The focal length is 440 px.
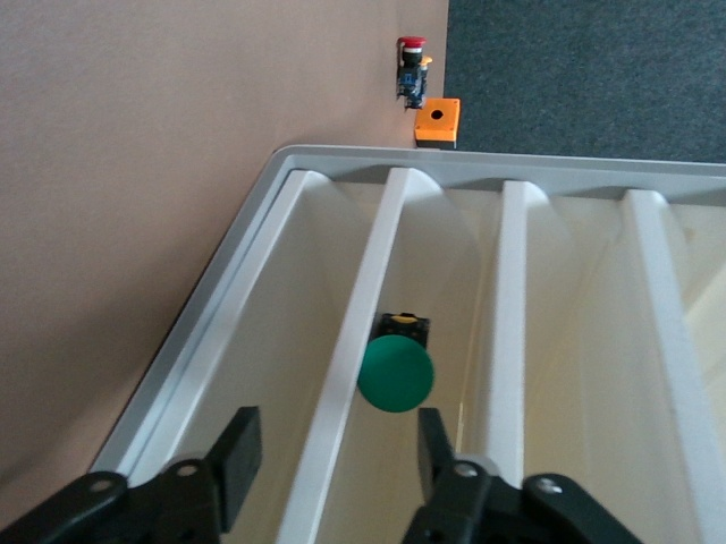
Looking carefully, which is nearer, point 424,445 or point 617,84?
point 424,445

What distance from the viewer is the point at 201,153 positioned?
0.701 ft

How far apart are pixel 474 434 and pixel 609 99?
1774 mm

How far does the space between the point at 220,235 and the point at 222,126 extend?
57mm

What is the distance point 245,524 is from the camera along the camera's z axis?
251mm

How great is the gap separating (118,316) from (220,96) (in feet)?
0.398

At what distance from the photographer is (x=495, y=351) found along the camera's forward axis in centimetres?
18.6

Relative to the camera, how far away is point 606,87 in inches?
61.44

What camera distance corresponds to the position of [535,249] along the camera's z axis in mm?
285

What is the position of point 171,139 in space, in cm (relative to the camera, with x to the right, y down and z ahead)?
(-8.5, -6.0, 19.2)

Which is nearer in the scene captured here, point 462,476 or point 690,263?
point 462,476

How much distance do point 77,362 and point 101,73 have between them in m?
0.103

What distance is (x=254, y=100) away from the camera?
256 millimetres

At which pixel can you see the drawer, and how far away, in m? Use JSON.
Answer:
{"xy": [340, 374], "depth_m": 0.184}

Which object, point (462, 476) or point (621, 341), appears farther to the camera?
point (621, 341)

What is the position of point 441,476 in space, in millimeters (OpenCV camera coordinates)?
(19, 51, 112)

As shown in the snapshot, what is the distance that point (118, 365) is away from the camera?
0.577ft

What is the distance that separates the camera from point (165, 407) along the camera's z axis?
0.616 ft
